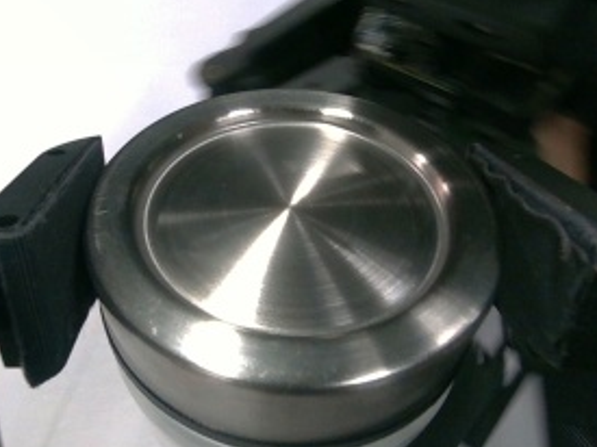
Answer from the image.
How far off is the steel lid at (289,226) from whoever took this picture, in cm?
Approximately 8.6 centimeters.
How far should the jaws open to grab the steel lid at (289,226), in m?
0.068 meters or so.
